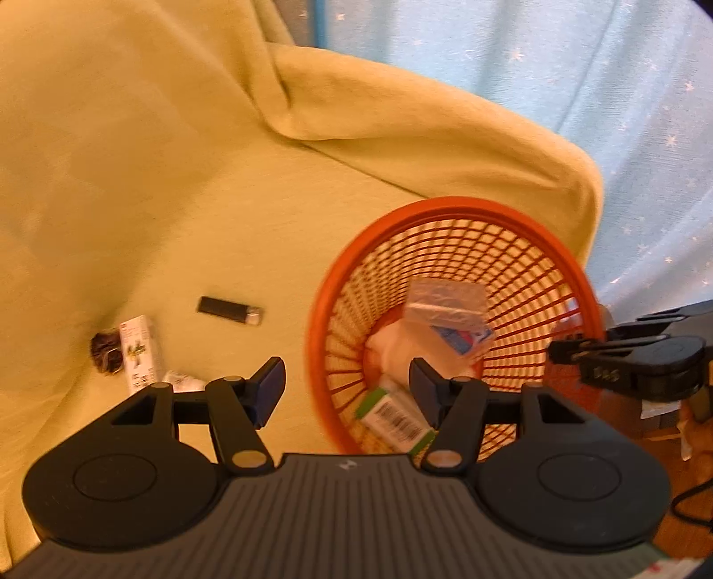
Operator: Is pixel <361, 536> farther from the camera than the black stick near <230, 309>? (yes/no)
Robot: No
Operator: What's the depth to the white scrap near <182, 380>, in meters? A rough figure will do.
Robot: Roughly 0.32 meters.
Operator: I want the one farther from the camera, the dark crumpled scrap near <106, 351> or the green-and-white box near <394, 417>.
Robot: The dark crumpled scrap is farther.
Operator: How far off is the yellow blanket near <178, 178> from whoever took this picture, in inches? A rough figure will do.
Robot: I'd say 16 inches.
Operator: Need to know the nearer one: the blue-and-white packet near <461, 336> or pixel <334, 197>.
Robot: The blue-and-white packet near <461, 336> sits closer.
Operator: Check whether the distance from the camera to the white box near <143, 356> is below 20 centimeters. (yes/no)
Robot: No
